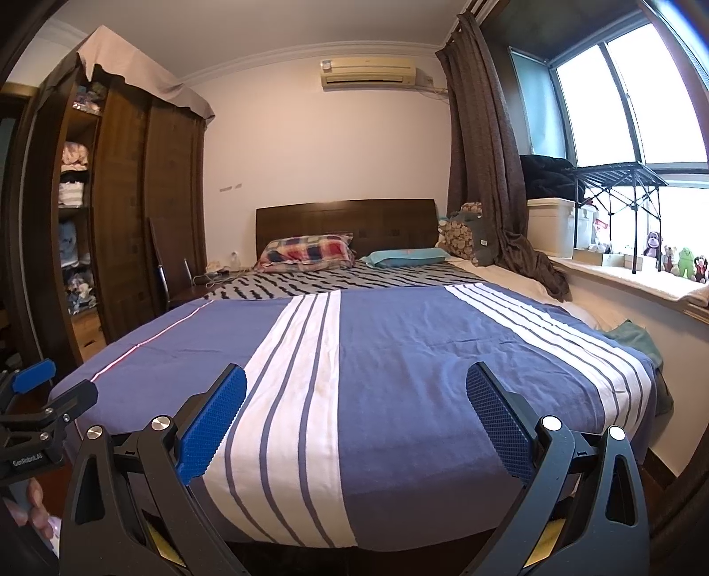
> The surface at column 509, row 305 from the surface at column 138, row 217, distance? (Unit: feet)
6.9
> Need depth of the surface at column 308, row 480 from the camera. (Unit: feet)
0.9
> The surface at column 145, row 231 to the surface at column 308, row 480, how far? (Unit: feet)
6.1
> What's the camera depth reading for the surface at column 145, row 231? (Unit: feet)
4.6
